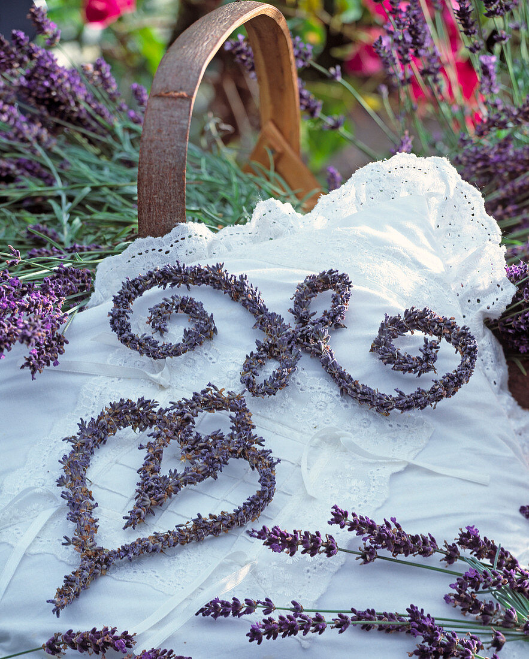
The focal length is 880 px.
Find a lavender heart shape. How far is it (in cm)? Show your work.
Position in the image: (199, 453)
Opposite edges: (50, 599), (249, 420)
Size in pixels = √((249 − 50)² + (599 − 420)²) = 268 px
True size ≈ 15.8 cm
Distance from the camera = focal length × true size ÷ size in pixels = 880 × 15.8 ÷ 268 = 51.9 cm
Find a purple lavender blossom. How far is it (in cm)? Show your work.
Position in the image: (296, 541)
Opposite edges: (248, 534), (337, 547)
Size in pixels = √((337 − 248)² + (547 − 534)²) = 90 px
True size ≈ 4.9 cm
Distance from the camera = focal length × true size ÷ size in pixels = 880 × 4.9 ÷ 90 = 47.9 cm
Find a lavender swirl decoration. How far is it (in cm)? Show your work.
Position in the image: (299, 334)
Opposite edges: (114, 297), (473, 368)
Size in pixels = √((473 − 114)² + (368 − 297)²) = 366 px
True size ≈ 23.0 cm
Distance from the camera = focal length × true size ÷ size in pixels = 880 × 23.0 ÷ 366 = 55.3 cm
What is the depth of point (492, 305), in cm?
60.3
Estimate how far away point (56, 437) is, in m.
0.55
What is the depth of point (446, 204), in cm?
62.9
